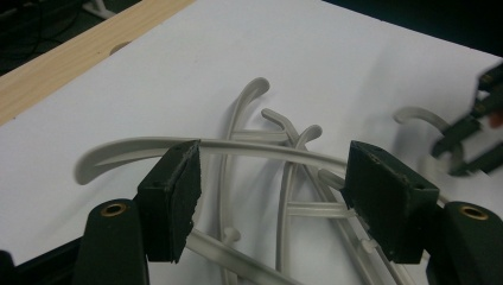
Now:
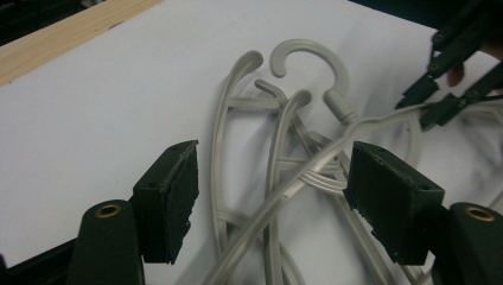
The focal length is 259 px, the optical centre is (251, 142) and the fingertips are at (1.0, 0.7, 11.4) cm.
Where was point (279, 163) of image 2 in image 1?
[290, 208]
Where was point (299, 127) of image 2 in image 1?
[311, 166]
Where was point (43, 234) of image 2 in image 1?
out of view
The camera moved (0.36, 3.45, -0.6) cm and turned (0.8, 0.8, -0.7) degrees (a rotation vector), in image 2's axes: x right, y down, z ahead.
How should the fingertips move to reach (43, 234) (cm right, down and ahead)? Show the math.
Match in image 1: out of view, so can't triangulate
Depth ~ 16.9 cm
Right of the camera ~ -13.8 cm
Down from the camera ~ 6.1 cm
Offset = (right, down, depth) - fingertips = (-13.8, 6.1, 16.9) - (1.0, 0.7, 11.4) = (-14.8, 5.4, 5.5) cm
Between the fingers? no
